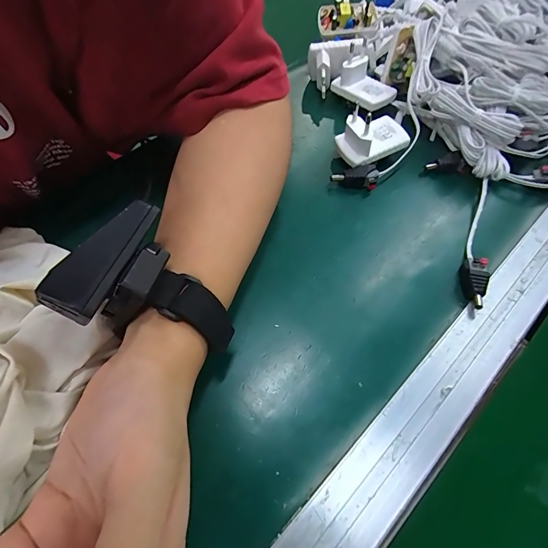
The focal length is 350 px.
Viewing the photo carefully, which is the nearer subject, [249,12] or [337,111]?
[249,12]

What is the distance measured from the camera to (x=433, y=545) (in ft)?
0.905

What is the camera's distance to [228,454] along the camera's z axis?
0.669ft

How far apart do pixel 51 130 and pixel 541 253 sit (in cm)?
38.1

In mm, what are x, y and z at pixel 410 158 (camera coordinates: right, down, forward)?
(125, -105, 319)

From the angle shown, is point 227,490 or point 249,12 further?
point 249,12

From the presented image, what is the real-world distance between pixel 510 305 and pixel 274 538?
228 millimetres

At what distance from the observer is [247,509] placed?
18.8 centimetres

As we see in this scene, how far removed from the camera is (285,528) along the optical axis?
186 mm

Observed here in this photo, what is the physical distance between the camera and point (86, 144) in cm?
25.9

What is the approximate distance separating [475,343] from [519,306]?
0.162 feet

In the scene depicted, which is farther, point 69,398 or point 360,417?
point 360,417

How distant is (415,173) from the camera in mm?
318

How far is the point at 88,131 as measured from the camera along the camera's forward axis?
0.245m

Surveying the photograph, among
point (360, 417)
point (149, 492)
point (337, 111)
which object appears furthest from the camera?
point (337, 111)

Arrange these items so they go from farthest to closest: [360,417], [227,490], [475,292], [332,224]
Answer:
[332,224] → [475,292] → [360,417] → [227,490]

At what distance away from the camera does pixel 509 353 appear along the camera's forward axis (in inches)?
9.42

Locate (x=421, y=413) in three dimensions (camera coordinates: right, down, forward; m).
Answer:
(0.094, 0.089, 0.222)

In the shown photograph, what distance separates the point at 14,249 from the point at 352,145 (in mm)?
277

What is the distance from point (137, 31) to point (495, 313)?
0.968 ft

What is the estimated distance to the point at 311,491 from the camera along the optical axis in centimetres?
19.5

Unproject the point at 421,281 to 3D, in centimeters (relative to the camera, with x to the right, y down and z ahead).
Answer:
(11.3, 0.5, 26.7)

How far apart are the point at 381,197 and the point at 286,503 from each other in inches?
9.53
